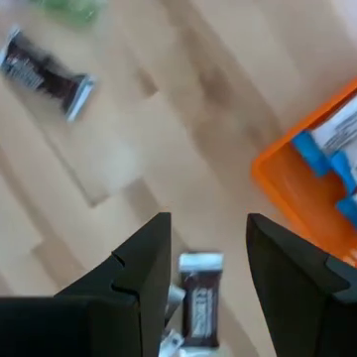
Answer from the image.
Question: how far forward must the claw go to be level with the dark bar at (198, 297)
Measure in mm. Return JSON.
Answer: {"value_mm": 91}

Question: For the fingertips to meet the orange bin at (347, 247), what sideways, vertical and forward/back shift is required (mm)? Return JSON. Count right and down and forward as positive.
Answer: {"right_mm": 103, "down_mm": 71, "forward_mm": 100}

Question: How much should the claw move across and up or down to aim at the dark bar at (198, 297) (mm)? Return JSON. Positive means right and down.
Answer: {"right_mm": -3, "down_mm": 106}

